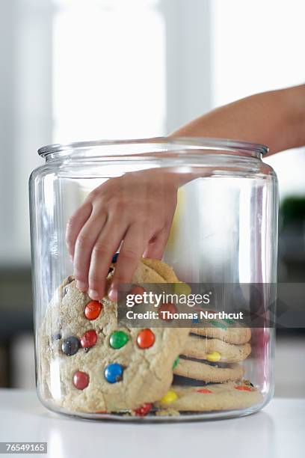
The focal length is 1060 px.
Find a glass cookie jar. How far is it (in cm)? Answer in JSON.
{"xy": [191, 270], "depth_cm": 77.3}
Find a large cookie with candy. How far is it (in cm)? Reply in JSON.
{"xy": [105, 351], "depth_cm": 76.4}
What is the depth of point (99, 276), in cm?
76.9
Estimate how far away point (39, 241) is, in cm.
83.0
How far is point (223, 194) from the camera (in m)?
0.79
